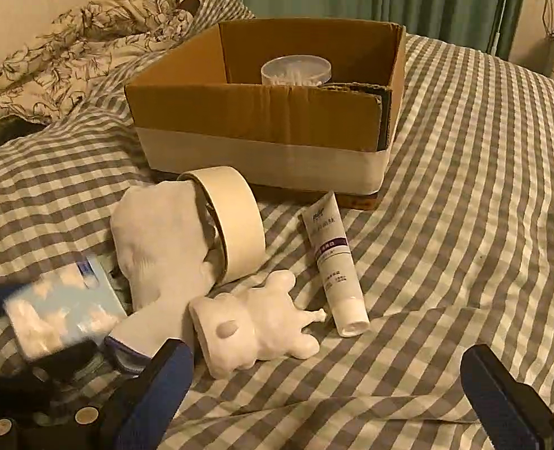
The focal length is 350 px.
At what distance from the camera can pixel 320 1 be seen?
1407 mm

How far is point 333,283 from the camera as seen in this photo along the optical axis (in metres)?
0.212

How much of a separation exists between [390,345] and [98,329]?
17.1 cm

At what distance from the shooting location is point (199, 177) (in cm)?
22.1

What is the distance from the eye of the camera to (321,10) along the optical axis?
1.447 metres

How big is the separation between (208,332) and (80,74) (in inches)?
22.65

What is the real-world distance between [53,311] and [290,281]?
0.486 feet

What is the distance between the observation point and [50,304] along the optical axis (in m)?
0.169

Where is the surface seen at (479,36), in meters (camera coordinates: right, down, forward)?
(1.200, -1.212, 1.654)

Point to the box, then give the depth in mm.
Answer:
(267, 117), 234 mm

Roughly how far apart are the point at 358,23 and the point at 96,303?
1.159 ft

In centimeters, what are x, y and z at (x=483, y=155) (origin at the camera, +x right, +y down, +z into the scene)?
(20.3, -7.4, 29.7)

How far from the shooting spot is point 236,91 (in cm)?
22.6

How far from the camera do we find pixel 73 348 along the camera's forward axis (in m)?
0.161

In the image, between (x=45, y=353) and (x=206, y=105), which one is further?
(x=206, y=105)

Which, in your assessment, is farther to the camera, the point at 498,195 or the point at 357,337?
the point at 498,195

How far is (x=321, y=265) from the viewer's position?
0.229 meters

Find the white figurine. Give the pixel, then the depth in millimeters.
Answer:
(256,319), 186 millimeters

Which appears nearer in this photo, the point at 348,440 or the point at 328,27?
the point at 348,440
